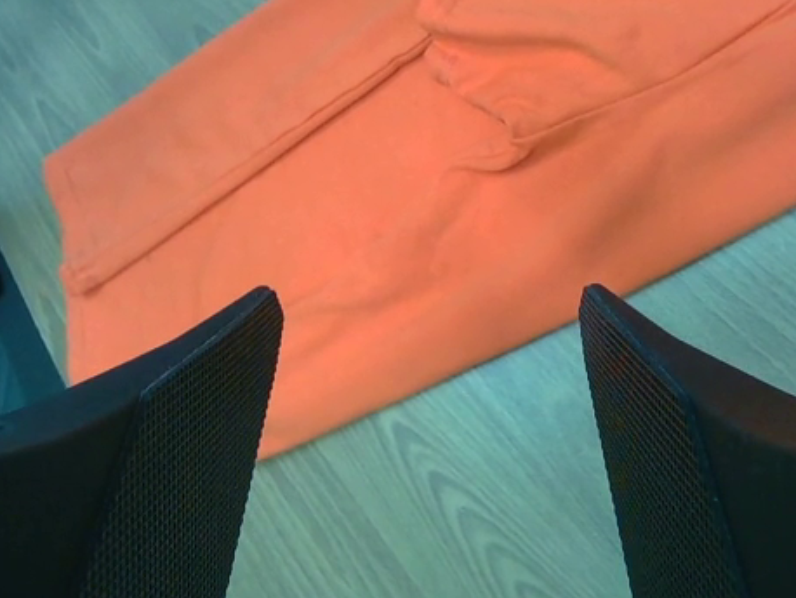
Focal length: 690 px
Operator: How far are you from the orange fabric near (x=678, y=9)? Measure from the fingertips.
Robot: 20 cm
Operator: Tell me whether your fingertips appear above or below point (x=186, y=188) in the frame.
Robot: below
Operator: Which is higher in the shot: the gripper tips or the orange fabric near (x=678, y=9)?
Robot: the orange fabric near (x=678, y=9)
